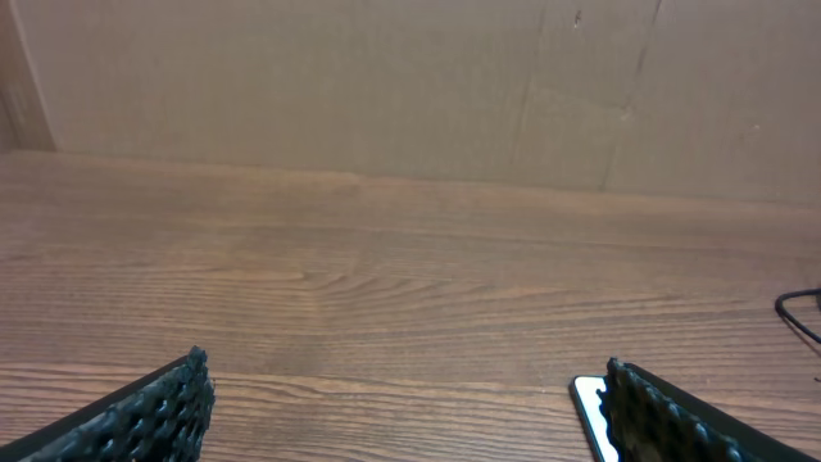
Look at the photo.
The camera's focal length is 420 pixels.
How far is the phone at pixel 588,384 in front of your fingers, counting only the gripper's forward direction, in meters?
0.153 meters.
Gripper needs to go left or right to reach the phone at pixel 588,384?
Right.
